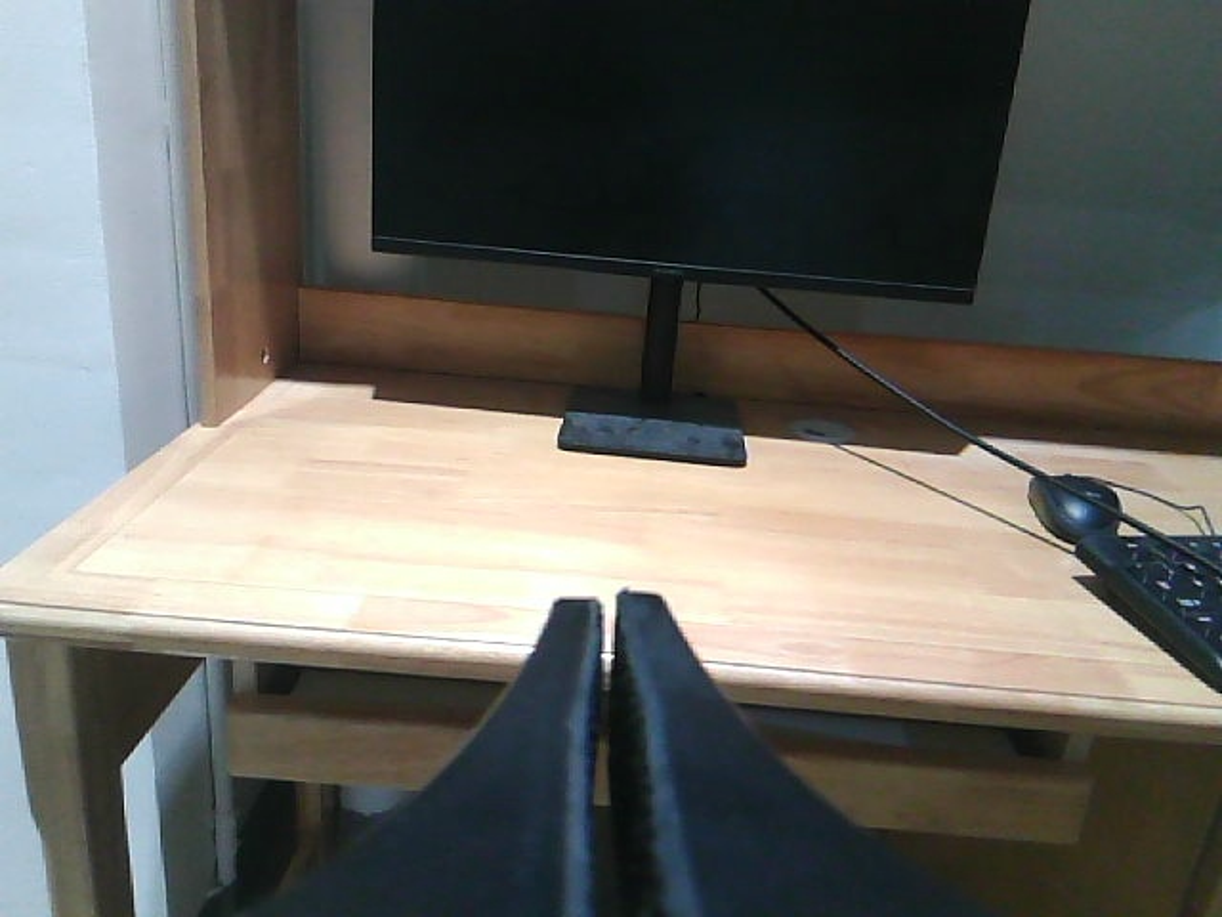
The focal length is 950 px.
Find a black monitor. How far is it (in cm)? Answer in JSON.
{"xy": [697, 134], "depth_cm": 82.6}
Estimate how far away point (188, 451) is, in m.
0.77
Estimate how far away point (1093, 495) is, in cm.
78.3
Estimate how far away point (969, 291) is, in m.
0.87
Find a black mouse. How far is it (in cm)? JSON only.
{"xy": [1074, 505], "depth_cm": 76.6}
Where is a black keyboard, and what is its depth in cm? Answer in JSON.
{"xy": [1165, 595], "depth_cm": 62.5}
